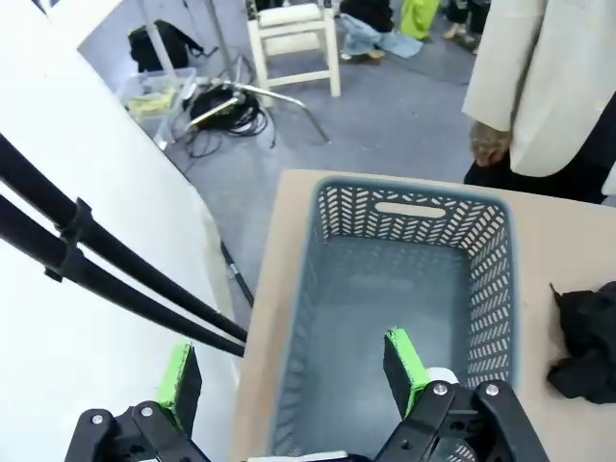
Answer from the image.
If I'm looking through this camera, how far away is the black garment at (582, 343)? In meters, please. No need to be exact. Looks like 0.34 meters.
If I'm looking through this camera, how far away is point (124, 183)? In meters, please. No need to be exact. Looks like 0.96 meters.
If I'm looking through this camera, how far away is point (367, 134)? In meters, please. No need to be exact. Looks like 1.67 meters.
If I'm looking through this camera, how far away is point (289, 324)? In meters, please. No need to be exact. Looks like 0.31 meters.
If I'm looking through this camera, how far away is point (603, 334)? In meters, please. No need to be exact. Looks like 0.31 meters.
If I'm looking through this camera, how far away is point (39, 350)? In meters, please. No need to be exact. Looks like 0.42 meters.
